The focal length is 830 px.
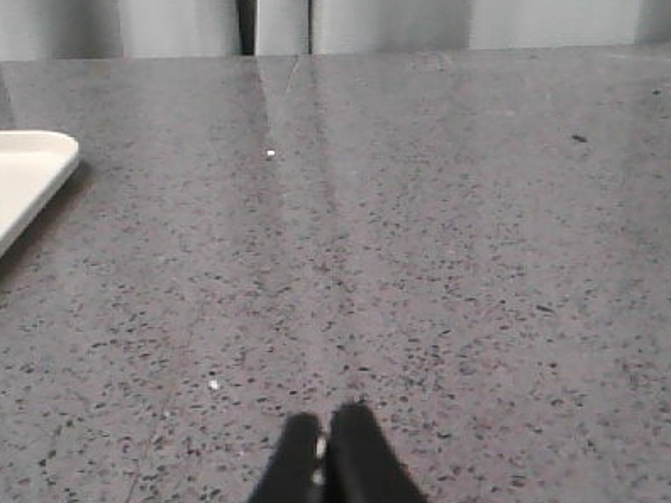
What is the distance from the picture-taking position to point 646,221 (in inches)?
13.96

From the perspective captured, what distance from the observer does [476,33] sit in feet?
2.139

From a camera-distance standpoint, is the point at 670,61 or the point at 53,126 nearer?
the point at 53,126

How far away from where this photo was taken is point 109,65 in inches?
24.07

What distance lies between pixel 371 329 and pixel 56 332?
0.363ft

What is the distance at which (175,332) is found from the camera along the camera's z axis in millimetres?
290

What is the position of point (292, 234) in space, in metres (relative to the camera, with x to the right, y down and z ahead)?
(-0.019, -0.007, 0.356)

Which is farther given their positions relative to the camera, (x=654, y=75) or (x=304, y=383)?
(x=654, y=75)

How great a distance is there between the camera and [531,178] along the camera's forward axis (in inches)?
15.73

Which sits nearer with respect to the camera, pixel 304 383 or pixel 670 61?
pixel 304 383

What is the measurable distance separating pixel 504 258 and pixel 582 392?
0.085 metres

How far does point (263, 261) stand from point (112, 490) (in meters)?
0.130

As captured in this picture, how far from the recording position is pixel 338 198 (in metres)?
0.386

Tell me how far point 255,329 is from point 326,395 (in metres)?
0.046

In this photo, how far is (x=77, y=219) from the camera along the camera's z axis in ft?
1.237

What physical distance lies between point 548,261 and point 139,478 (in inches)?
7.00

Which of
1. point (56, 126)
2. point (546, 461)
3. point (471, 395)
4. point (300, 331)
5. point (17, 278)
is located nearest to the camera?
point (546, 461)

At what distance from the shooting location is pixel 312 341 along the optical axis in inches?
11.11

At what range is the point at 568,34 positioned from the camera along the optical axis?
62.5cm

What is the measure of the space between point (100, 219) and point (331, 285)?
0.124 metres

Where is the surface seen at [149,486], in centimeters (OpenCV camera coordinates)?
(-5.0, 6.3, 22.5)

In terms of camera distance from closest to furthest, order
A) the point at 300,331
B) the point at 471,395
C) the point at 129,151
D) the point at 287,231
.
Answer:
the point at 471,395 < the point at 300,331 < the point at 287,231 < the point at 129,151

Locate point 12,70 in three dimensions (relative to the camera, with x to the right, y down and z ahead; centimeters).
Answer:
(-23.5, -13.2, 60.7)
